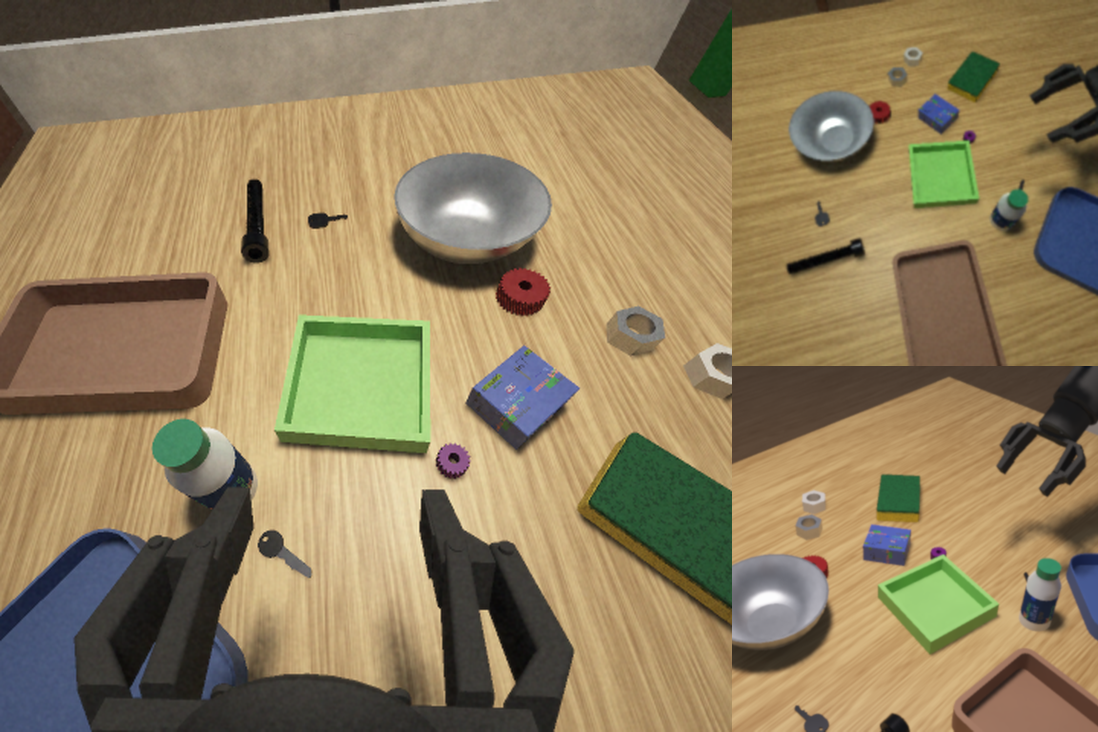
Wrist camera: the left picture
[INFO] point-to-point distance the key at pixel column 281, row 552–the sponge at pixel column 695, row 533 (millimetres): 284
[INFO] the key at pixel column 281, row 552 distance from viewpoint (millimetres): 288
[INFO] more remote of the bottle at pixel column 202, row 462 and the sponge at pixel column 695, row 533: sponge
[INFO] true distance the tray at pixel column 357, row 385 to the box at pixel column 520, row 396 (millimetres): 138
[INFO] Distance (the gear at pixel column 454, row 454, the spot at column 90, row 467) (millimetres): 308
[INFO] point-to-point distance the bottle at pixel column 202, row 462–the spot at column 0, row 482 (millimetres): 230
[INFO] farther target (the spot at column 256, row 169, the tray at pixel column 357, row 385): spot at column 256, row 169
